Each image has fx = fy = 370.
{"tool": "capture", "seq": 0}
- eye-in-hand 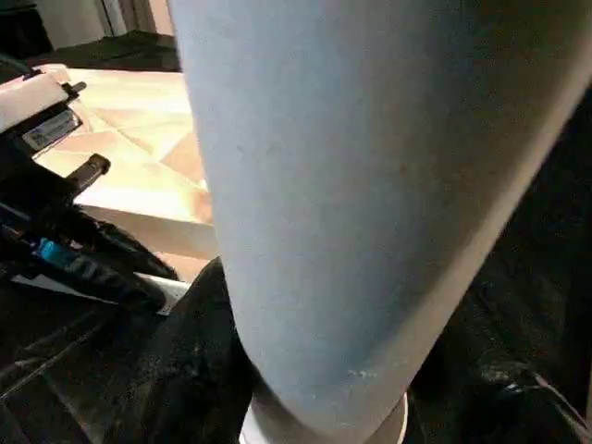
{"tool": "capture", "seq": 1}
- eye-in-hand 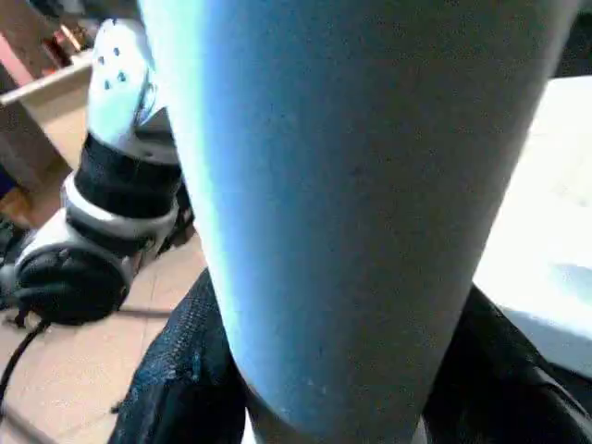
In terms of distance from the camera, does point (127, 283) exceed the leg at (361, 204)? yep
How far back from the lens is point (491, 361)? 6.9 cm
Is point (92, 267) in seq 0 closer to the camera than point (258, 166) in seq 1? nope
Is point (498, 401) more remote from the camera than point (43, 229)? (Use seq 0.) nope
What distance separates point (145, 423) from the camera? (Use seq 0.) 5.6 cm
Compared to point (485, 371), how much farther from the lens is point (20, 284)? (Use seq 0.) 18.8 cm
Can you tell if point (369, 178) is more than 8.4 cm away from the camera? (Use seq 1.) nope
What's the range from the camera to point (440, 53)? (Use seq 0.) 3.3 cm
